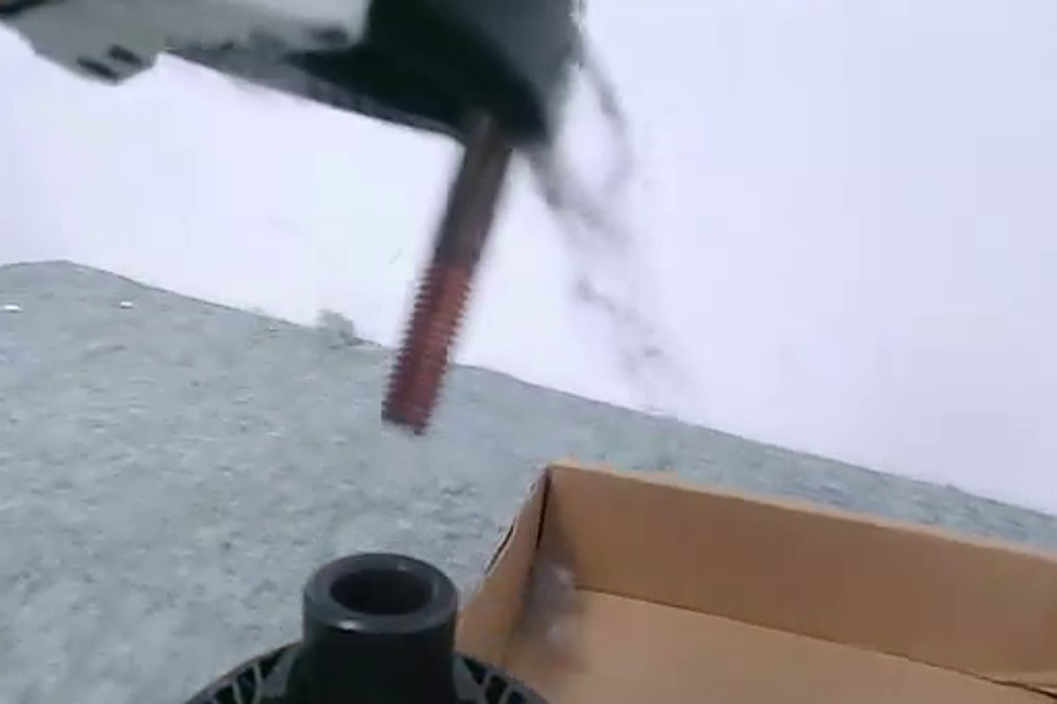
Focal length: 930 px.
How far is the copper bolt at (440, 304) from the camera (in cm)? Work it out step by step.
True span: about 4.8 cm
Endpoints: (402, 426), (497, 126)
Apparent span = sqrt((497 - 402)^2 + (426 - 126)^2) = 315 px
Depth = focal length * true span / apparent span = 930 * 4.8 / 315 = 14.2 cm
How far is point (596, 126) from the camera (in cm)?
41.7
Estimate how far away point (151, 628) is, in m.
0.26
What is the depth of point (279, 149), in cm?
50.8
